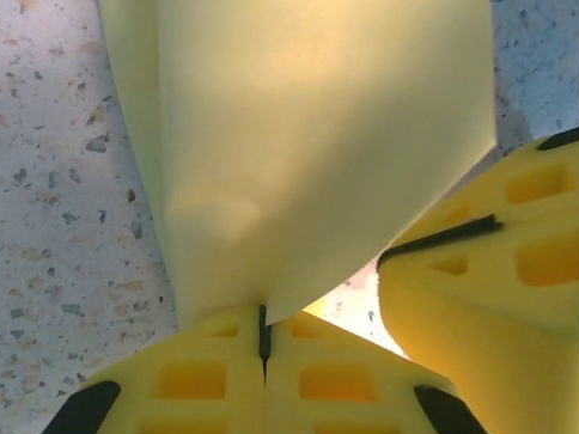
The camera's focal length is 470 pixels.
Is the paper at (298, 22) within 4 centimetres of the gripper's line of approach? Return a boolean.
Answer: false
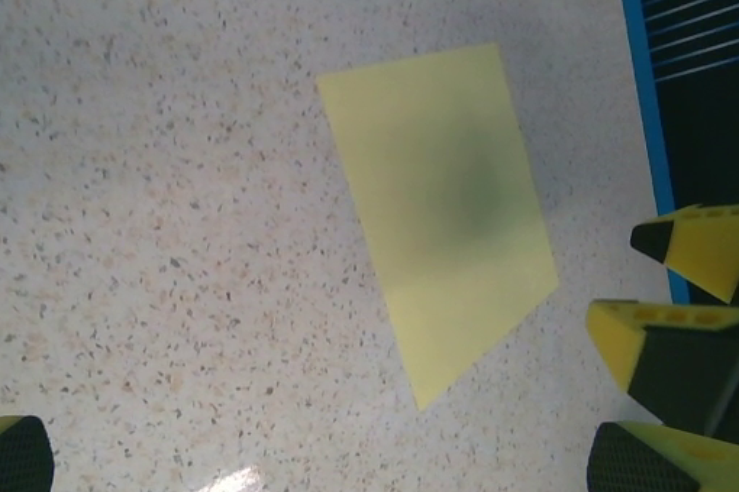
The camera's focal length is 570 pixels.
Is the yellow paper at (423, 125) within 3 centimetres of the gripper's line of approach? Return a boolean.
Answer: false
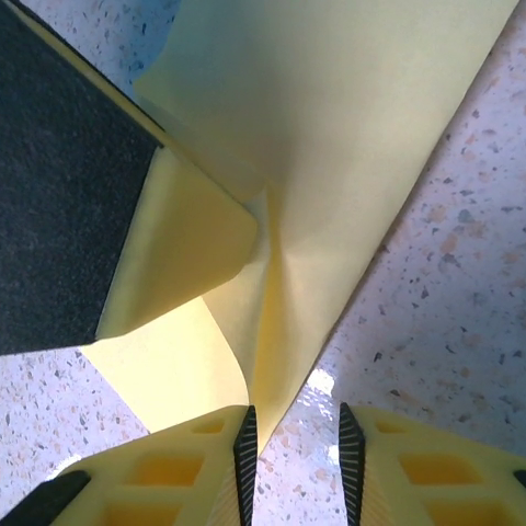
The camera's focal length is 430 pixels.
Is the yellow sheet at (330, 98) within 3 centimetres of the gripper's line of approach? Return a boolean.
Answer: false
